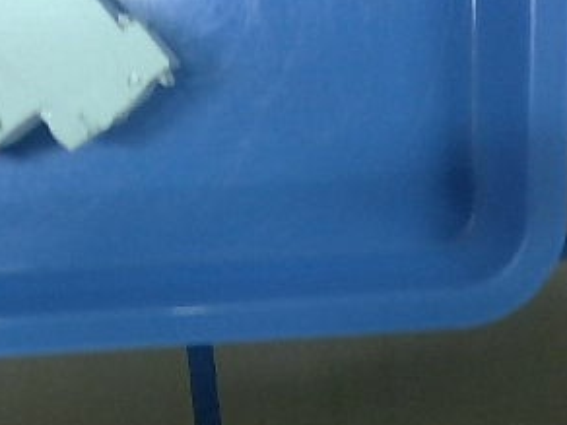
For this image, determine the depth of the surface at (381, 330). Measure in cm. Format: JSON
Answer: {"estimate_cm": 30.8}
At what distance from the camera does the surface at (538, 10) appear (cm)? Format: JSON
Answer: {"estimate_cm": 28.9}
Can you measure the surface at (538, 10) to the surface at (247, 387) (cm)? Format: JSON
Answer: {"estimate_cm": 16.7}
